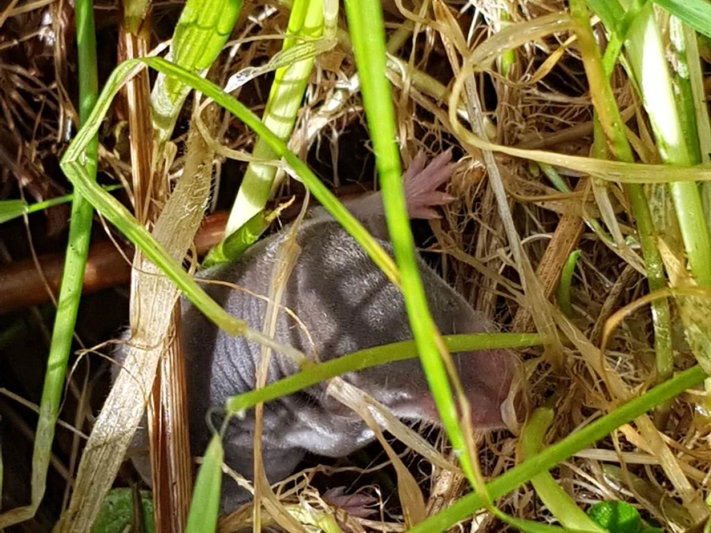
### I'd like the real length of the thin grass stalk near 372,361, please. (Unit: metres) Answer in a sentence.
It comes to about 0.047 metres.

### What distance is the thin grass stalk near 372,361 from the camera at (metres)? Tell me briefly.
Approximately 0.184 metres.

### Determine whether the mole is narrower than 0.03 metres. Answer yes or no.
no

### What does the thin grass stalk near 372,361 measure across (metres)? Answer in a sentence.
I'd put it at 0.003 metres.

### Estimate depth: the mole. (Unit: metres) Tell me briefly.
0.236 metres.

